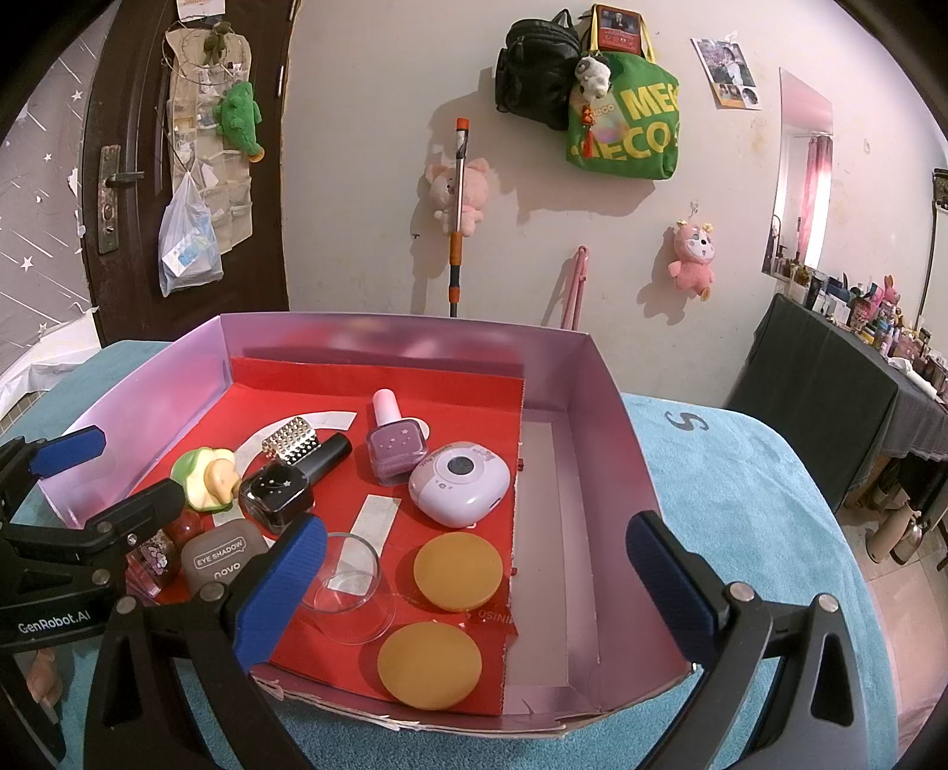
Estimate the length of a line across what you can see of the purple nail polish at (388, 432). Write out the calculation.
True span ≈ 3.2 cm
Opposite edges: (367, 441), (416, 422)
Span in pixels = √((416 − 367)² + (441 − 422)²) = 53 px
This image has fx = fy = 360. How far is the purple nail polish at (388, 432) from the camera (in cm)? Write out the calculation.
Depth = focal length × true span / span in pixels = 360 × 3.2 / 53 = 21.7 cm
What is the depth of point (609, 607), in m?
0.133
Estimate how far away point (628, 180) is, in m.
0.878
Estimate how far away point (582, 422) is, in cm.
23.2
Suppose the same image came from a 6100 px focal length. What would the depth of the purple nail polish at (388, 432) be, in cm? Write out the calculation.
Depth = focal length × true span / span in pixels = 6100 × 3.2 / 53 = 368.3 cm
